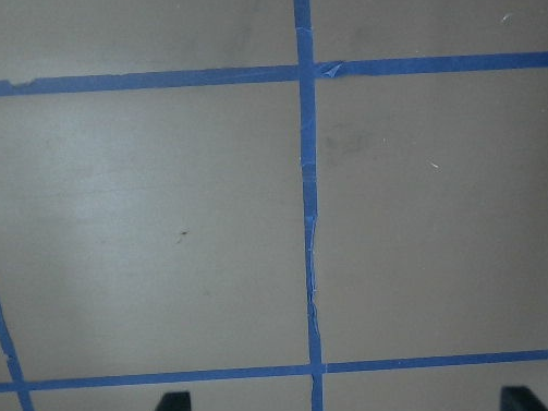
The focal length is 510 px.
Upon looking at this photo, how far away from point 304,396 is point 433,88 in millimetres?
265

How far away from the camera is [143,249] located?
37.2cm

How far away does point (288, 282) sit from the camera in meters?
0.381

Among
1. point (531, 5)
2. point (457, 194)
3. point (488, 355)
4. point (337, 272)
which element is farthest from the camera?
point (488, 355)

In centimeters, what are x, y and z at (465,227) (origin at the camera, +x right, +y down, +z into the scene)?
(14.0, 1.6, 36.2)

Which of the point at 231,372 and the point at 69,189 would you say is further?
the point at 231,372

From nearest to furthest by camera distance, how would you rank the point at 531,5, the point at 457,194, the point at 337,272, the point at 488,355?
the point at 531,5 < the point at 457,194 < the point at 337,272 < the point at 488,355

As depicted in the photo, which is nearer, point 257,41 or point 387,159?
point 257,41

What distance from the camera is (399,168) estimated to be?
0.347 m

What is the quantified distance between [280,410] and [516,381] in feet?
0.661

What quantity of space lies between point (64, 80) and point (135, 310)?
6.79 inches

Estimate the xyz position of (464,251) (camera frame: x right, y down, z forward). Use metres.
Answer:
(0.142, 0.034, 0.369)

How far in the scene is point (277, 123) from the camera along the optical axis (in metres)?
0.338

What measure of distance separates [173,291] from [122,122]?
130 mm

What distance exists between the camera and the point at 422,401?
42.0cm

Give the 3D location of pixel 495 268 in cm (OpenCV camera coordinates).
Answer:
(16.8, 4.8, 37.3)

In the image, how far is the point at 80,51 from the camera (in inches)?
12.76

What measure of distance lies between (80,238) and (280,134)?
0.532ft

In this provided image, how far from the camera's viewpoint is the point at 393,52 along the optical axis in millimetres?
320

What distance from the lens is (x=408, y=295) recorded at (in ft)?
1.258

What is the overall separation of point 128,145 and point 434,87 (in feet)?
0.675

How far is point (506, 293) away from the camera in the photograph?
381 mm

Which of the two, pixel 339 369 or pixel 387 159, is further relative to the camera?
pixel 339 369
